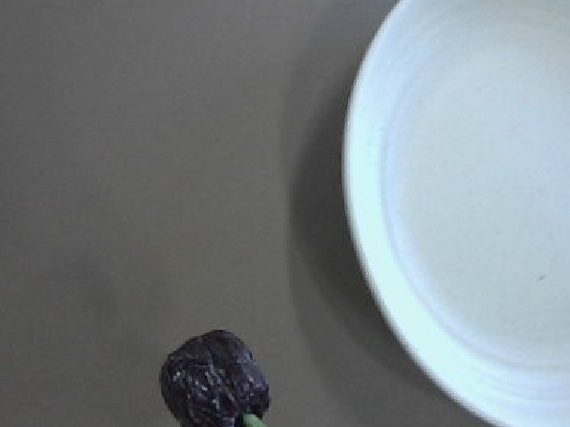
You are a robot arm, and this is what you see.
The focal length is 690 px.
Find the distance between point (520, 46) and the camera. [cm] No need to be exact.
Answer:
Point (520, 46) has a depth from the camera of 29 cm.
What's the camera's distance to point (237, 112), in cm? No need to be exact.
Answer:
Point (237, 112) appears at a camera distance of 26 cm.
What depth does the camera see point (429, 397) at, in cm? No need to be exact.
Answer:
In camera coordinates, point (429, 397) has a depth of 27 cm.
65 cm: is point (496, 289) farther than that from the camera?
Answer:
Nope
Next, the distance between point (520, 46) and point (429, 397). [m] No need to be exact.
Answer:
Taking depth into account, point (520, 46) and point (429, 397) are 0.15 m apart.
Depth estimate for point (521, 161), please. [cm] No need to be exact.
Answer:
Point (521, 161) is at a depth of 29 cm.
